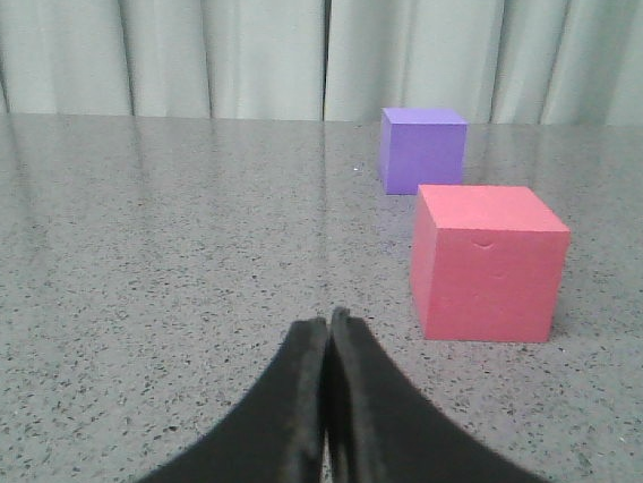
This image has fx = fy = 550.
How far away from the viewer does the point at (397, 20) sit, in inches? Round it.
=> Approximately 26 in.
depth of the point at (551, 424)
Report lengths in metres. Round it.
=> Approximately 0.22 m.
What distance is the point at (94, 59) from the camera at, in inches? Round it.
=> Approximately 26 in.
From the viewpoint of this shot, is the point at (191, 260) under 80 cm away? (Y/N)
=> Y.
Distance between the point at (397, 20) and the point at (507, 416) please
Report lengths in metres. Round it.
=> Approximately 0.55 m.
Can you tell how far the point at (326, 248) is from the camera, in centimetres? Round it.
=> Approximately 36 cm.
